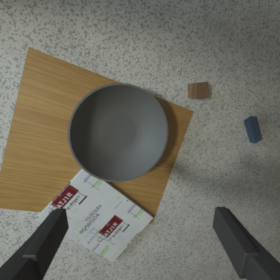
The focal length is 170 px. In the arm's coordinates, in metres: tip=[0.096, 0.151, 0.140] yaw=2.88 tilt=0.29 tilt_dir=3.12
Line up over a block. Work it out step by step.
Block: pixel (198, 90)
Where the gripper would land: (109, 146)
Offset right in the picture: about 0.161 m
Offset up in the picture: about 0.097 m
Picture right, in the arm's axes = (cos(yaw), sin(yaw)) = (cos(2.88), sin(2.88)) = (-0.966, 0.259)
Picture up, in the arm's axes = (-sin(yaw), cos(yaw)) = (-0.259, -0.966)
Move = offset right * picture right + offset up * picture up = 0.161 * (-0.966, 0.259) + 0.097 * (-0.259, -0.966) = (-0.181, -0.052) m
Goal = tip + move = (0.096, 0.151) + (-0.181, -0.052) = (-0.085, 0.099) m
Length of the move = sqrt((-0.181)^2 + (-0.052)^2) = 0.188 m
Already lined up (within 0.02 m)? 0.188 >= 0.02, so no
